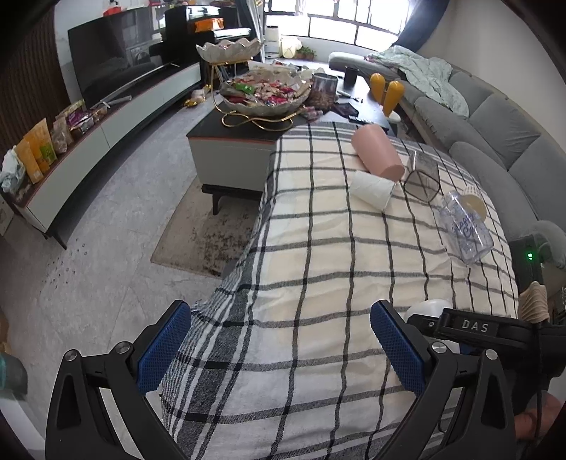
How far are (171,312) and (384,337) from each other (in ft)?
0.33

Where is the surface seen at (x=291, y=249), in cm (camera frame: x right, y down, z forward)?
(1.4, 1.2, 27.5)

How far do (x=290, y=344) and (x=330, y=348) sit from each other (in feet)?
0.14

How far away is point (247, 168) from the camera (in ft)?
2.16

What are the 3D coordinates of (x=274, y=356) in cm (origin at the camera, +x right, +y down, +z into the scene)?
(-0.6, 11.4, 19.3)

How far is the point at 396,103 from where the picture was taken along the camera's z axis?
40.17 inches

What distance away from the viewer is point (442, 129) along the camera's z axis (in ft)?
3.06

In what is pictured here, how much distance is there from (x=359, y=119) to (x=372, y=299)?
0.70 meters

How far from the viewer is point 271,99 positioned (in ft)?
1.81

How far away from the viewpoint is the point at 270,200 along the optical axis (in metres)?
0.34

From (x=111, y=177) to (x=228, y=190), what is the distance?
100.9cm

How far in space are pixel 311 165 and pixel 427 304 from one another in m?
0.29

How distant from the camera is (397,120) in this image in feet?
3.77

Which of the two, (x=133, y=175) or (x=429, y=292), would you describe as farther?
(x=133, y=175)

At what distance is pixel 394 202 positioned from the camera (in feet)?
1.10

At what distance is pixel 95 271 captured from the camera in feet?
2.38

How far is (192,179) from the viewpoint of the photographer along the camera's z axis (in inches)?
41.30

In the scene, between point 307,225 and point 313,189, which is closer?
point 307,225

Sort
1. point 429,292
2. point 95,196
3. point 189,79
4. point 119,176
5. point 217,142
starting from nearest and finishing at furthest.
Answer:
point 429,292 → point 217,142 → point 95,196 → point 119,176 → point 189,79

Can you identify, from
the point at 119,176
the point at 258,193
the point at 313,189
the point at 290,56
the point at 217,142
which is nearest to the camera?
the point at 313,189

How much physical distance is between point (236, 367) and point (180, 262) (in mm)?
721

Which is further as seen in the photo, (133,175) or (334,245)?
(133,175)

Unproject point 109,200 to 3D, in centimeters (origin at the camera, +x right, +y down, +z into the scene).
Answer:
(-99.8, -23.3, 96.5)
